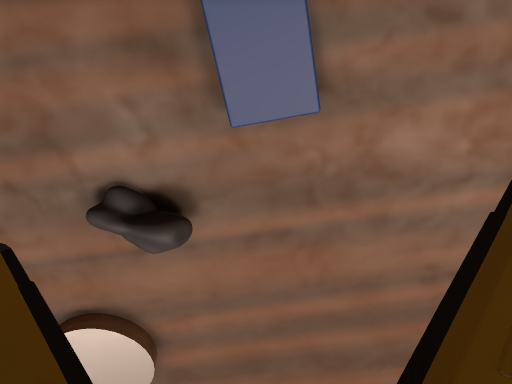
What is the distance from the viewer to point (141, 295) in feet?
1.310

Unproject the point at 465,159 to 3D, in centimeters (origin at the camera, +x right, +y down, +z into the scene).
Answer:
(14.4, -2.2, 33.5)

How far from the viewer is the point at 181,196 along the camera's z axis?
0.349m

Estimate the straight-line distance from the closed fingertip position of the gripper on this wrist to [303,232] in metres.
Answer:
0.252

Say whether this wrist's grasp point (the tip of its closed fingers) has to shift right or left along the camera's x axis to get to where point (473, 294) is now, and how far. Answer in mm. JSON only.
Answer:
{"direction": "right", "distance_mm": 31}

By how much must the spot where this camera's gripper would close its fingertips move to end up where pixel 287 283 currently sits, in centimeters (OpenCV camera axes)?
(2.4, 6.0, 27.7)

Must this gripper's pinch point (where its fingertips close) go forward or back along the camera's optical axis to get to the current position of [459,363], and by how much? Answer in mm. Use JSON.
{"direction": "back", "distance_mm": 54}

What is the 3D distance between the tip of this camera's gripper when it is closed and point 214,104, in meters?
0.209

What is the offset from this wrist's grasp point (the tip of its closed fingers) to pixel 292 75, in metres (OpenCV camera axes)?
(0.019, -0.082, 0.163)

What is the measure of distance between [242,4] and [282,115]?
68 millimetres

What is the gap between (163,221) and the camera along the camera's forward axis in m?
0.326

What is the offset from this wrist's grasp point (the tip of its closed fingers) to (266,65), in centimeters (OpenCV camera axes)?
(0.4, -8.7, 16.0)

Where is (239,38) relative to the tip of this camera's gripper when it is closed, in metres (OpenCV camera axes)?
(-0.011, -0.099, 0.152)

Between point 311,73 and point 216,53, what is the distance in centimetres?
5.5

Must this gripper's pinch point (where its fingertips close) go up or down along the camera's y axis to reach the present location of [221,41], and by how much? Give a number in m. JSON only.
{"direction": "up", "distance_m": 0.098}

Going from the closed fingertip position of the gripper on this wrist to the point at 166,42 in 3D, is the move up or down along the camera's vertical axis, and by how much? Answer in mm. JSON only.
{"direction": "up", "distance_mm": 104}

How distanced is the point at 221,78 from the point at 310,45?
54 mm

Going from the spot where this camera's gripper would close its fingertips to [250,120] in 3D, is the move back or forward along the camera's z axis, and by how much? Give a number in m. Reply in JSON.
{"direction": "forward", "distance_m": 0.178}

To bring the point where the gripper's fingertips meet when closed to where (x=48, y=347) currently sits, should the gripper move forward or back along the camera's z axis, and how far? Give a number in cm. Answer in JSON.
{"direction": "back", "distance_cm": 3.5}

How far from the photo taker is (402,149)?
0.331m
